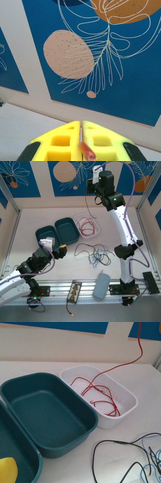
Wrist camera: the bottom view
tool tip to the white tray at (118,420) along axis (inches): 11
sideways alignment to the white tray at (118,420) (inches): 3 to the right
